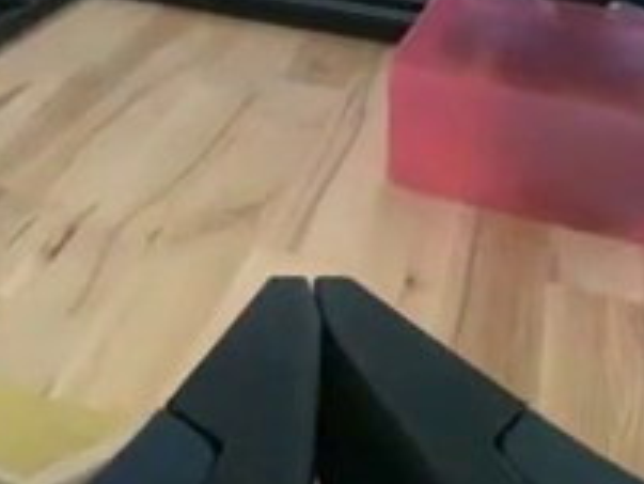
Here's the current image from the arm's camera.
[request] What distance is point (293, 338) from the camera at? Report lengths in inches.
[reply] 3.6 inches
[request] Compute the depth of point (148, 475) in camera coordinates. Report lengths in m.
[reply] 0.066 meters
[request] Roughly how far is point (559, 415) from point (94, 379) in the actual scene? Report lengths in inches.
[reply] 6.9 inches
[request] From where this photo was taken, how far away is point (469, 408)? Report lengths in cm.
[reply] 7.7 centimeters
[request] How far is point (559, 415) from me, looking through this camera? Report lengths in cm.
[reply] 40.7 centimeters
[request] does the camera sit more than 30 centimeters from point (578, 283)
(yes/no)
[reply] yes
